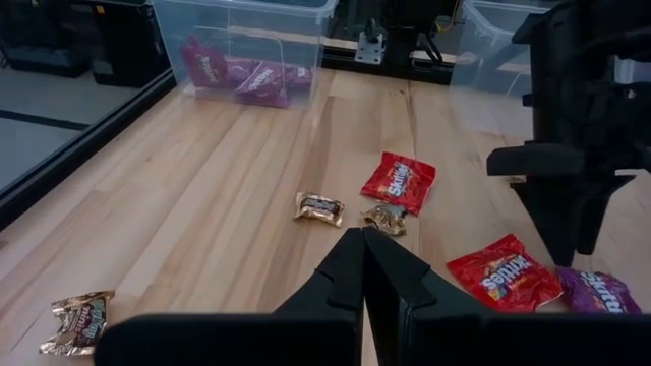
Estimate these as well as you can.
- If the robot picked up the red packet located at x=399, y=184 and carried it over to the bin located at x=242, y=44, would it move up or down in the image?
a. down
b. up
- b.
- Which direction, right or left, would a robot push the red packet to get it to the bin located at x=242, y=44?
a. right
b. left
- b.
- Moving forward 0.1 meters, would the gripper's fingertips stop short of the red packet?
a. Yes
b. No
- a.
